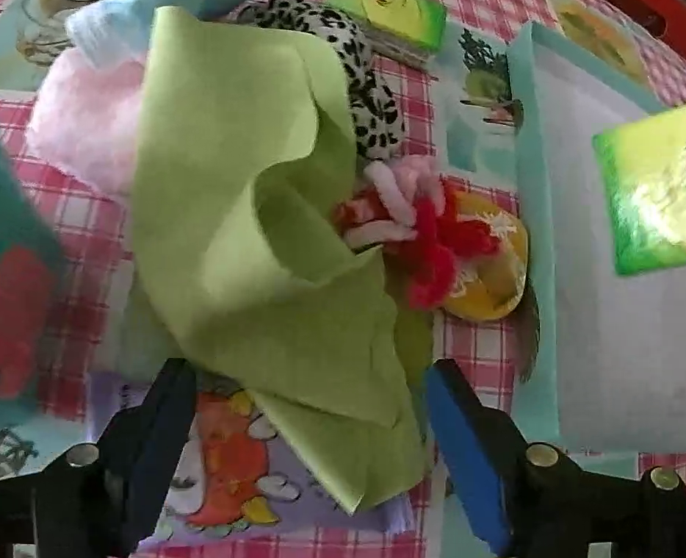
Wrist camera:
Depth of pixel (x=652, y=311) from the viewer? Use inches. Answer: 8.3 inches
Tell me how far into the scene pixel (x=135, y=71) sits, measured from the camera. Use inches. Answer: 5.0 inches
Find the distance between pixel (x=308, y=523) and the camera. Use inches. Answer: 4.7 inches
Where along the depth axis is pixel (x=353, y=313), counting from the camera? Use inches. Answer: 5.3 inches
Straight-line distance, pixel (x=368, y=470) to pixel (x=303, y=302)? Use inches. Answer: 2.1 inches
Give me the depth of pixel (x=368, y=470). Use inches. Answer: 5.0 inches
